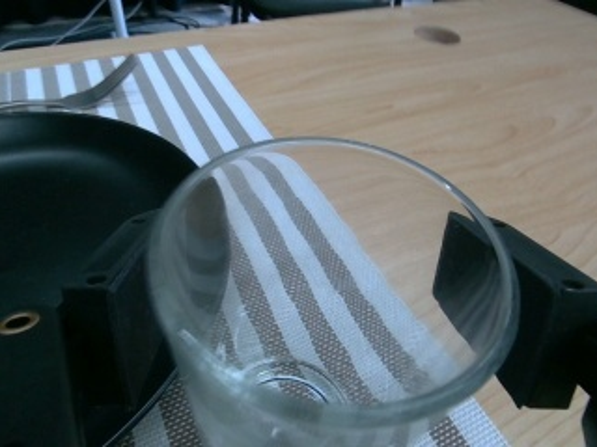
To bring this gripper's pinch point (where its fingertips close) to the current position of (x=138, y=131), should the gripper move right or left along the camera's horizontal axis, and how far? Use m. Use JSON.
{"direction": "left", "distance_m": 0.092}

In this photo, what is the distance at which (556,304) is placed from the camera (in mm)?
70

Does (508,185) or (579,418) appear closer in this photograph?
(579,418)

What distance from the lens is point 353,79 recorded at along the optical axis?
0.352 m

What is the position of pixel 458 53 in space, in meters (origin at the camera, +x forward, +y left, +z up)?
(0.410, -0.157, 0.169)

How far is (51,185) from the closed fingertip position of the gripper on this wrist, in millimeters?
171

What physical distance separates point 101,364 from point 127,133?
0.593 feet

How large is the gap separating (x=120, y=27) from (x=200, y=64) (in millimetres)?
1416

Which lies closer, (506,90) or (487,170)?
(487,170)

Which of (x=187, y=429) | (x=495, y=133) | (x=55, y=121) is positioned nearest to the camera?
(x=187, y=429)

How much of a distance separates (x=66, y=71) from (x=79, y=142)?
5.41 inches

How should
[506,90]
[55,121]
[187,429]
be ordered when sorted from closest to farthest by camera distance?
[187,429] → [55,121] → [506,90]

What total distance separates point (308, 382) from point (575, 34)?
0.520 meters

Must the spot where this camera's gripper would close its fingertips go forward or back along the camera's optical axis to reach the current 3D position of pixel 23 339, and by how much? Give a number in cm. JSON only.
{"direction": "back", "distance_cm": 5.6}

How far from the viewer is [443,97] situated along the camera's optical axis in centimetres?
34.4

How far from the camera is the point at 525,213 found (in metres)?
0.253

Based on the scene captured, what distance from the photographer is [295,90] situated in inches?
12.96

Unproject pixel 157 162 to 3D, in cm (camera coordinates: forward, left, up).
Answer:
(21.5, 7.6, 3.3)

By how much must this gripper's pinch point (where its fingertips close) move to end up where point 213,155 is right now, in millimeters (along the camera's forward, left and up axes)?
(146, 58, 52)

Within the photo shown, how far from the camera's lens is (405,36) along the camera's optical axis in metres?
0.428

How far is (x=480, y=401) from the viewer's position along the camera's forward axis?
16.9 centimetres

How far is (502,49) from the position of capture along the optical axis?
0.426 meters

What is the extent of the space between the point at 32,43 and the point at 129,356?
6.358ft

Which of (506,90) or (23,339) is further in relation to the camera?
(506,90)

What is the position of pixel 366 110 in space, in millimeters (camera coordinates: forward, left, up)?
(317, -52, 87)

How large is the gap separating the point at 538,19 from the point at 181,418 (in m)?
0.573

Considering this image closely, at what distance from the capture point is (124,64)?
0.295 m
